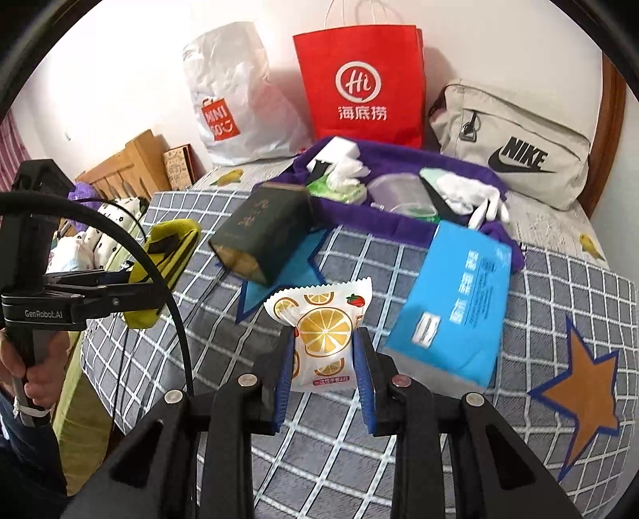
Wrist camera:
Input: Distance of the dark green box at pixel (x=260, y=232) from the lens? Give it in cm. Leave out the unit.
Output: 25.6
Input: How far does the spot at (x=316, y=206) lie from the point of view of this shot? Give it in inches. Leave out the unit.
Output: 12.5
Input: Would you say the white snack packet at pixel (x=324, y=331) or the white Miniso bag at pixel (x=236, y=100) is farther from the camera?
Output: white Miniso bag
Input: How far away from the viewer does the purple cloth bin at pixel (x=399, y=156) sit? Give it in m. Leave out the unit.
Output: 0.406
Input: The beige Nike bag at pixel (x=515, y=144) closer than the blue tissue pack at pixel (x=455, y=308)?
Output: no
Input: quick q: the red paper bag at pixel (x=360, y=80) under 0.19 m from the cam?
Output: no
